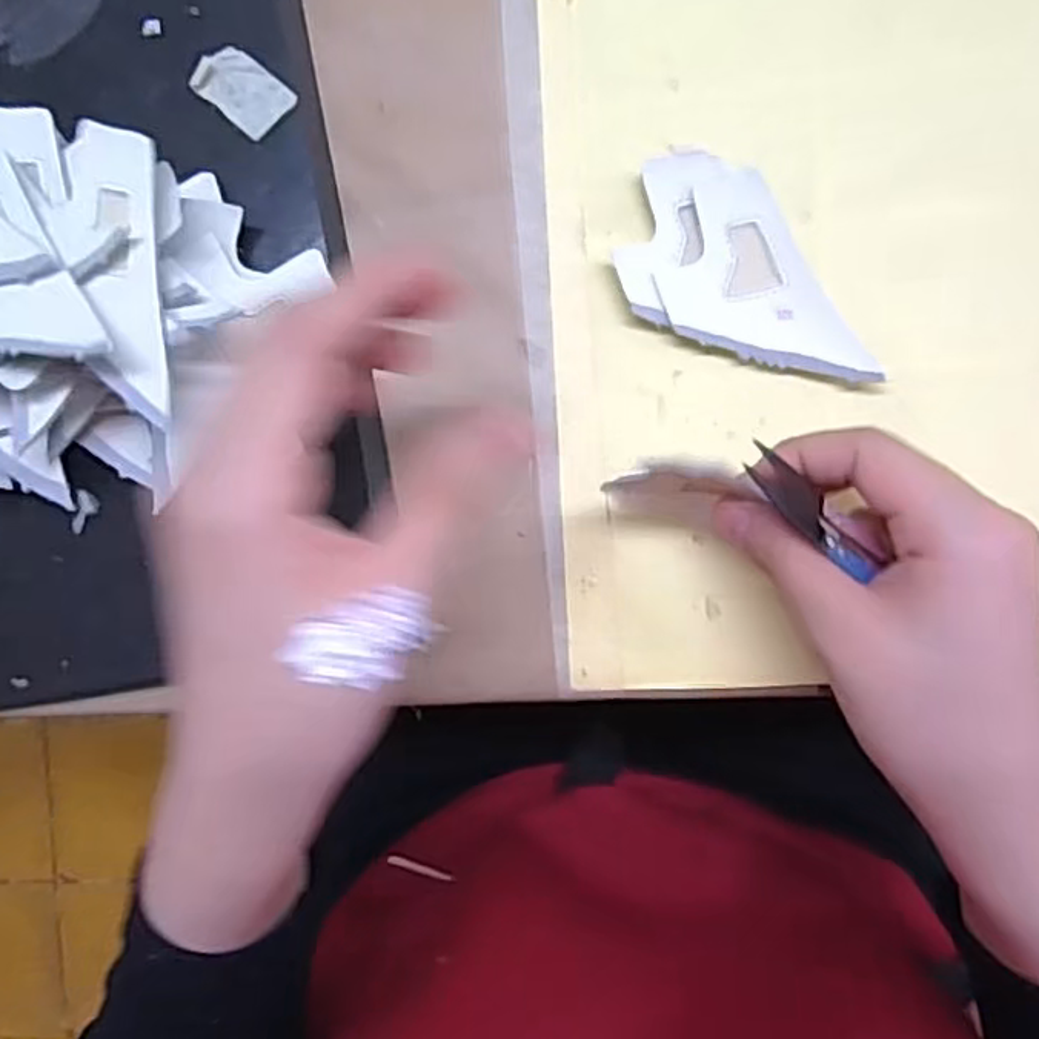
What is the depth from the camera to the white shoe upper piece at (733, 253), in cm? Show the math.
Edge pixels: (616, 276), (879, 366)
Real size across the view ~ 9.6 cm
Apparent size = sqrt((879 - 616)**2 + (366 - 276)**2) = 278 px
Focal length ~ 930 px
Distance from the camera = focal length * real size / apparent size = 930 * 9.6 / 278 = 32.1 cm
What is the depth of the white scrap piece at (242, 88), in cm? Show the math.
Edge pixels: (201, 57), (280, 122)
Real size across the view ~ 3.4 cm
Apparent size = sqrt((280 - 201)**2 + (122 - 57)**2) = 102 px
Distance from the camera = focal length * real size / apparent size = 930 * 3.4 / 102 = 31.0 cm
